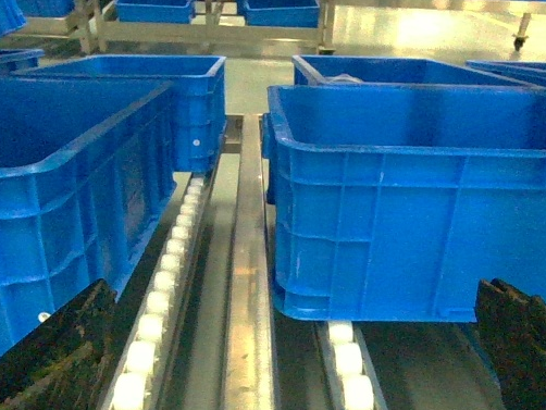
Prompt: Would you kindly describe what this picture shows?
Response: Several blue plastic bins sit on a rack fitted with rows of pale rollers and metal rails, with dark gripper fingers visible at the lower edges.

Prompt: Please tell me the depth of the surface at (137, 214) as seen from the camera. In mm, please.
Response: The depth is 496 millimetres.

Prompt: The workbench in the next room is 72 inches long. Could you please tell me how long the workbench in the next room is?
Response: 72 inches

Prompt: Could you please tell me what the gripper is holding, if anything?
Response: The gripper does not appear to be holding anything.

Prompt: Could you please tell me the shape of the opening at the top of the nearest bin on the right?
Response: Roughly rectangular

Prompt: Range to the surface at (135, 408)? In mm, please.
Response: Approximately 314 millimetres.

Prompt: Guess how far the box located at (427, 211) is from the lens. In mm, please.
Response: About 343 millimetres.

